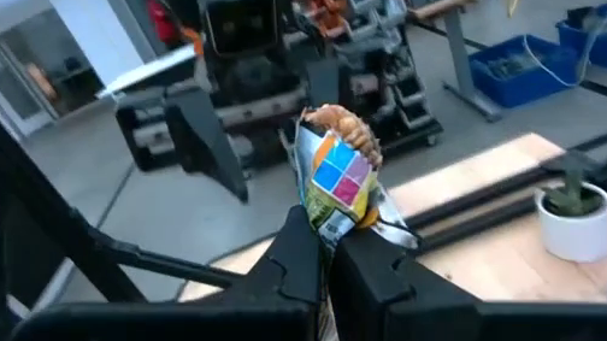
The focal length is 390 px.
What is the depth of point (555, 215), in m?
0.49
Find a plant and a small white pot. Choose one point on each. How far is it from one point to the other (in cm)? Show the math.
Plant: at (571, 200), depth: about 48.1 cm
Small white pot: at (576, 236), depth: about 47.3 cm
Difference in the image plane: about 4.3 cm
Depth difference = 48.1 - 47.3 = 0.8 cm
Total distance = sqrt(difference in the image plane^2 + depth difference^2) = sqrt(4.3^2 + 0.8^2) = 4.4 cm
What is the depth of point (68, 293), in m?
2.43
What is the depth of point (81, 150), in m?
5.00
